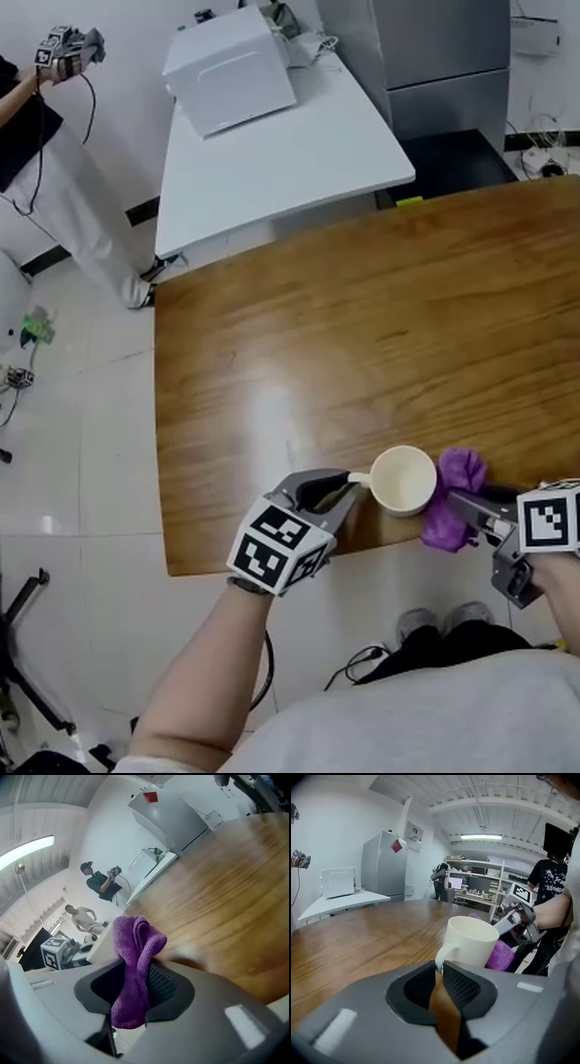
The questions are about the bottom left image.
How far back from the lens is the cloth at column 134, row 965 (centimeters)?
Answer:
9.2 cm.
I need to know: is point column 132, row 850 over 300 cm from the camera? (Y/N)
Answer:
N.
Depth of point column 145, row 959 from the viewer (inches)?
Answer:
3.5 in.
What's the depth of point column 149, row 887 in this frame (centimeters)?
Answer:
56.3 cm.
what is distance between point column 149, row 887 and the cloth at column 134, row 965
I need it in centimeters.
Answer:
54.6 cm.
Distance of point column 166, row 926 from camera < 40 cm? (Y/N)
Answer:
Y.
